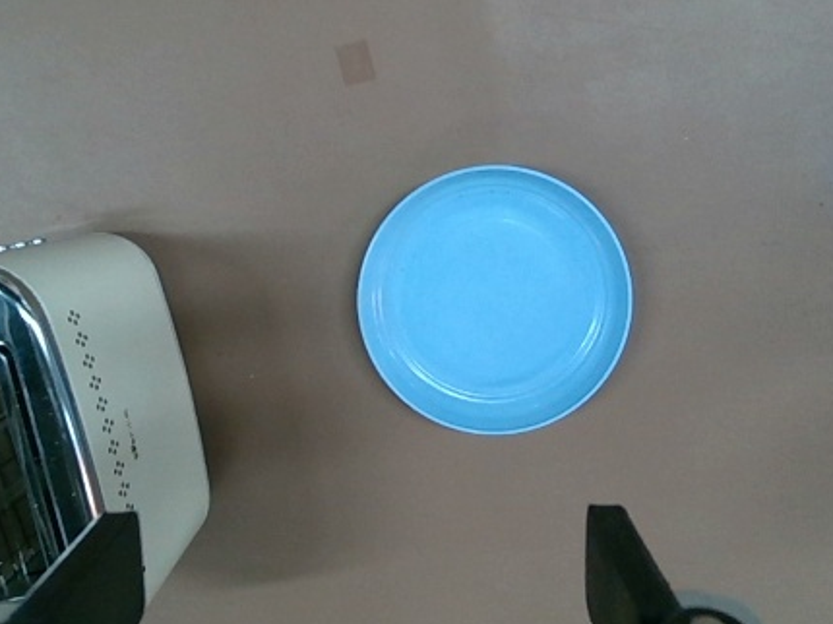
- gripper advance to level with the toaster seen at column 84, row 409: 24.5 cm
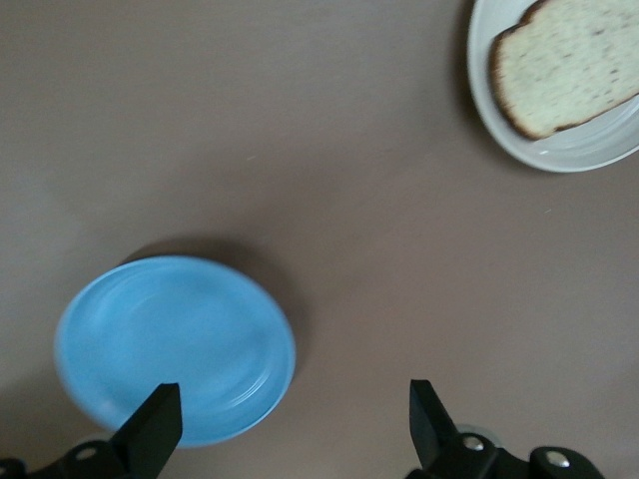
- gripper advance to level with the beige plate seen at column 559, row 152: 16.9 cm
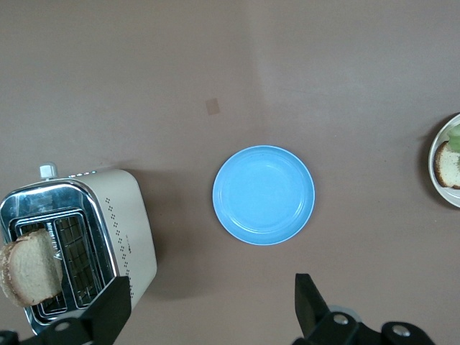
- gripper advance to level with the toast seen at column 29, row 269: 21.2 cm
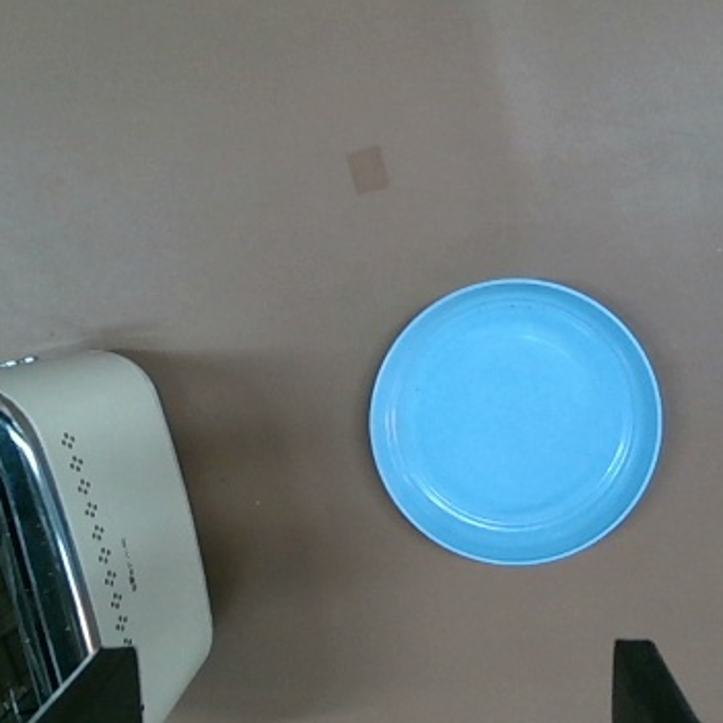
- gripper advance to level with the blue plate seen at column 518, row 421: 39.5 cm
